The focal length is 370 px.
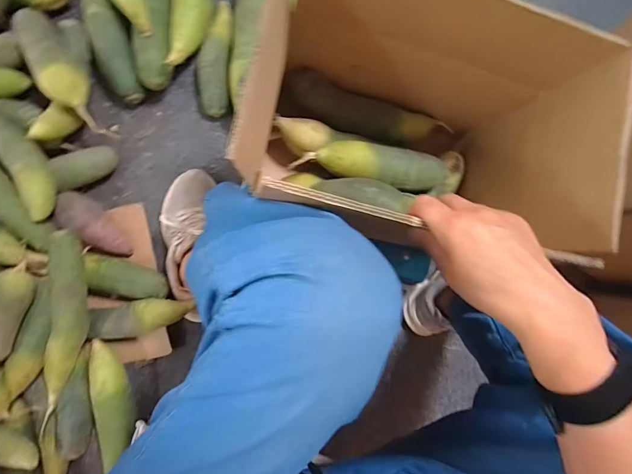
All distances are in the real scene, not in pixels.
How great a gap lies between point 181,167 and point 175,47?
19.4 cm

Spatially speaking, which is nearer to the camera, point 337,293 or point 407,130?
point 337,293

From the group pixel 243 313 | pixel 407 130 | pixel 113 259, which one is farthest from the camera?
pixel 113 259

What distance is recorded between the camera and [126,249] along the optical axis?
617mm

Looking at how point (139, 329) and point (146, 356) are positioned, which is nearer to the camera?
point (139, 329)

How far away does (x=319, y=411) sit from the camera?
0.766 ft

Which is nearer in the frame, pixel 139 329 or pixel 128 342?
pixel 139 329

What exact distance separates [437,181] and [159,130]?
1.567ft

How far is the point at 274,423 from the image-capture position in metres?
0.227

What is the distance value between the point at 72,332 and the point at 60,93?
35.2cm

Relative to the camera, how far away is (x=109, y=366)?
0.572 m

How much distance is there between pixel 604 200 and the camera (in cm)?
35.2

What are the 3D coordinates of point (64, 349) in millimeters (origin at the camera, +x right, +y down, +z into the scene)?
(-369, 165, 540)

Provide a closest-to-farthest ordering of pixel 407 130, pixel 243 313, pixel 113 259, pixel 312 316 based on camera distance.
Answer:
pixel 312 316
pixel 243 313
pixel 407 130
pixel 113 259

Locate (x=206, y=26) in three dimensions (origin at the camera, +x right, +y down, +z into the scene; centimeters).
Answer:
(-18.5, -35.5, 62.3)

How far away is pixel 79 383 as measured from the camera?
1.851ft

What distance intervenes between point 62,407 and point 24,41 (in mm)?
555

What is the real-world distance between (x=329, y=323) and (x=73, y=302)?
49.2 centimetres

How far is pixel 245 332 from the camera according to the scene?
239 mm

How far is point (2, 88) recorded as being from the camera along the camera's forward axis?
594 mm

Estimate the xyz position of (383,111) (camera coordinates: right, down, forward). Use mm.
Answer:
(96, -181, 532)

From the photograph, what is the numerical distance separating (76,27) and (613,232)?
79.1cm

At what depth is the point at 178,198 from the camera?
0.619 m
